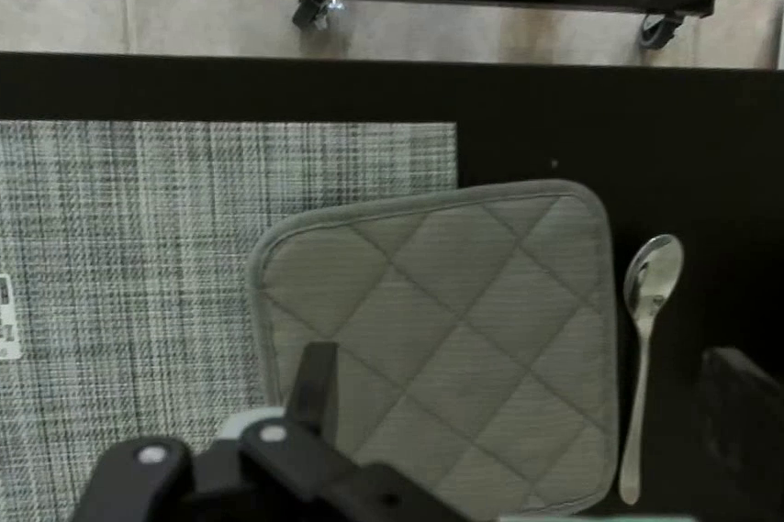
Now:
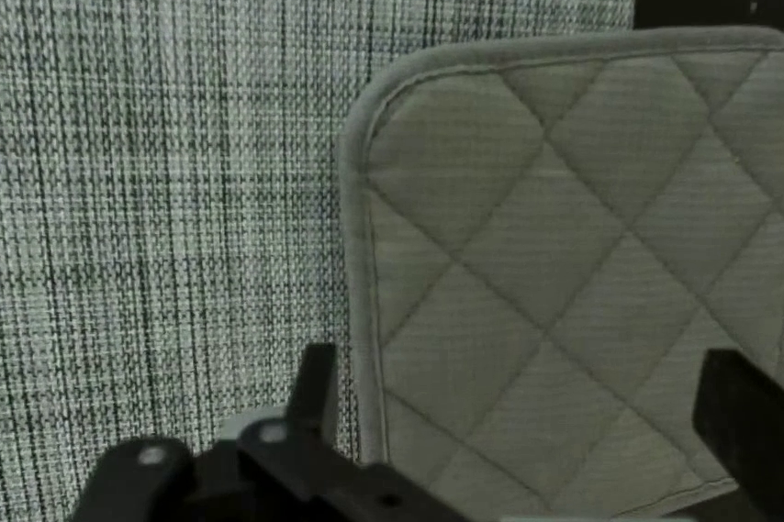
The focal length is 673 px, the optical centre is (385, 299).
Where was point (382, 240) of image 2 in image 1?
[277, 330]
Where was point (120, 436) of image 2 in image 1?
[119, 443]
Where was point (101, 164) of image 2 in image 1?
[106, 286]
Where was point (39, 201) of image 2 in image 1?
[72, 308]
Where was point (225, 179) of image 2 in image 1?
[180, 292]
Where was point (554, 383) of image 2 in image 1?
[408, 425]
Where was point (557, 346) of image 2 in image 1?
[409, 399]
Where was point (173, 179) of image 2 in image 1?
[149, 293]
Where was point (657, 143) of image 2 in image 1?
[476, 262]
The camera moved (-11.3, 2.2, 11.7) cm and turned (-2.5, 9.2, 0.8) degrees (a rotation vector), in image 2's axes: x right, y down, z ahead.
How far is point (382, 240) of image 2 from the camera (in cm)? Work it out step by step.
Same point in image 1: (277, 330)
Lens distortion: small
With the camera's turn undone = (277, 330) rotated by (2.5, -9.2, -0.8) degrees = (163, 304)
Disparity in x = 163 − 382 = -219 px
Pixels from centre = 163 − 385 = -222 px
Depth = (focal length × move right − pixels from centre × move ahead) ÷ disparity = (673 × (-11.3) − (-222) × 11.7) ÷ (-219) = (-7604.9 − (-2597.4)) ÷ (-219) = -5007.5 ÷ (-219) = 22.9 cm
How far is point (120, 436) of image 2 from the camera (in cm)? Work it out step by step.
Same point in image 1: (119, 443)
Lens distortion: small
With the camera's turn undone = (119, 443) rotated by (2.5, -9.2, -0.8) degrees = (-10, 428)
Disparity in x = -10 − 120 = -130 px
Pixels from centre = -10 − 385 = -395 px
Depth = (focal length × move right − pixels from centre × move ahead) ÷ disparity = (673 × (-11.3) − (-395) × 11.7) ÷ (-130) = (-7604.9 − (-4621.5)) ÷ (-130) = -2983.4 ÷ (-130) = 22.9 cm
